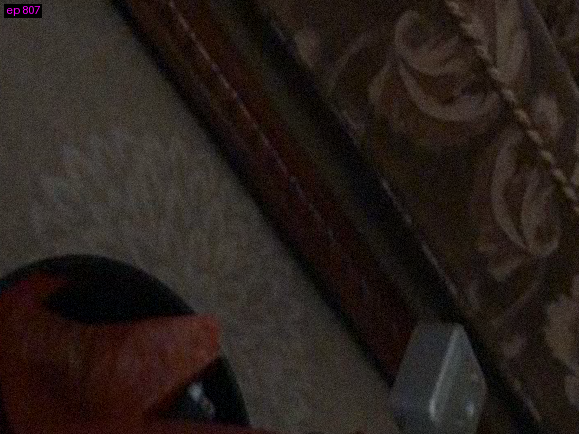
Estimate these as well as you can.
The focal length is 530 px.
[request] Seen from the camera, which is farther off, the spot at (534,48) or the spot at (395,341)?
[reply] the spot at (395,341)
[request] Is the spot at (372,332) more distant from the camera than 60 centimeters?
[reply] yes
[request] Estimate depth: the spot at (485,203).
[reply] about 63.3 centimeters
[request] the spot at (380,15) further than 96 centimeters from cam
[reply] no
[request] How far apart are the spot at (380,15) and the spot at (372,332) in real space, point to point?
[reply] about 39.9 centimeters
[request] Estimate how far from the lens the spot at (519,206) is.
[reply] about 62.7 centimeters
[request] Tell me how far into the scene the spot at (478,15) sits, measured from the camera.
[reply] about 58.8 centimeters
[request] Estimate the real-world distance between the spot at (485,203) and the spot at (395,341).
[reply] about 27.6 centimeters
